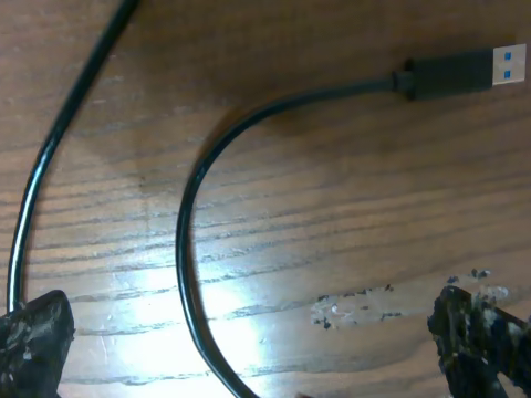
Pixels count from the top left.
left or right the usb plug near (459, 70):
Right
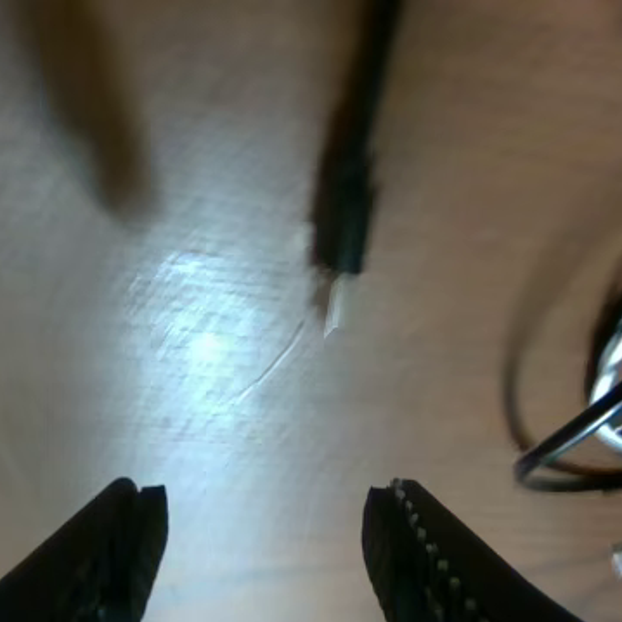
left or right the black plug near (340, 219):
Right
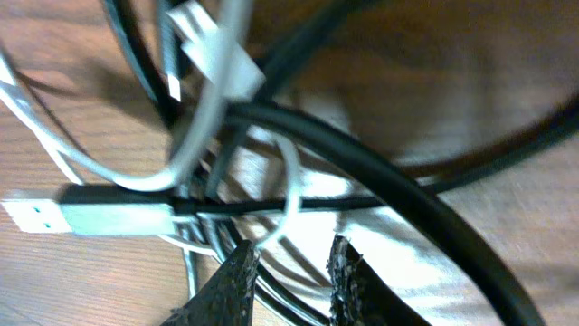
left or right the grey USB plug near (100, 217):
Left
